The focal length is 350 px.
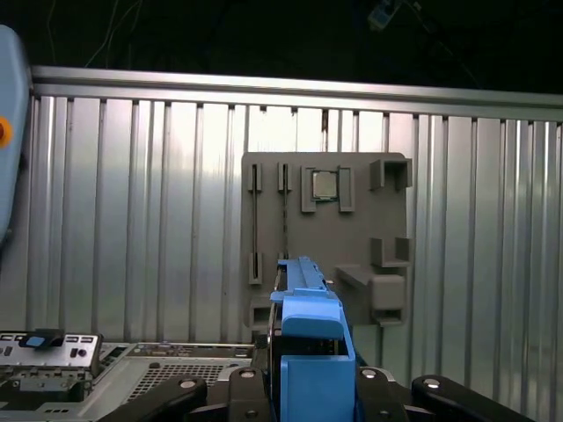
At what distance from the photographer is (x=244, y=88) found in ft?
1.441

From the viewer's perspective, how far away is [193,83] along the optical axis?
43.5 centimetres

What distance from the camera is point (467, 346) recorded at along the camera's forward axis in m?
0.450

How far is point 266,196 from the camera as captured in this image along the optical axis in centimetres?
43.0

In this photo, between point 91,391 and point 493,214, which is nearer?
point 91,391

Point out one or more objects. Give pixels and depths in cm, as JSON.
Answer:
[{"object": "grey fixture", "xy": [330, 255], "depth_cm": 43.4}, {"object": "disk", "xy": [308, 330], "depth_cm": 10.4}, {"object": "processor chip", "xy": [321, 185], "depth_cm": 42.8}]

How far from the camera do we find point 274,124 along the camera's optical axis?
44.2 cm

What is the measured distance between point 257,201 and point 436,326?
0.283 m

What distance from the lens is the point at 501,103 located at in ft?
1.505

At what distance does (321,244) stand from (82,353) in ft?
0.897

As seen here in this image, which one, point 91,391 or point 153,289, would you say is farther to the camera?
point 153,289

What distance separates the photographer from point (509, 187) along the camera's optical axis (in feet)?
1.496

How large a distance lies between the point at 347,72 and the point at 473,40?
51.3cm

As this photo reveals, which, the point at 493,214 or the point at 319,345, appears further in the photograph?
the point at 493,214

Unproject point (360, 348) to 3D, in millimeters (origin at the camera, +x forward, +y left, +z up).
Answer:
(444, -101, -170)

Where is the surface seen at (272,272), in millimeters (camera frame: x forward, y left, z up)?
(427, 12, -69)

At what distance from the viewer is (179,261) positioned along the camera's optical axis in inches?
16.99

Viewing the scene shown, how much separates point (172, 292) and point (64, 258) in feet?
0.455
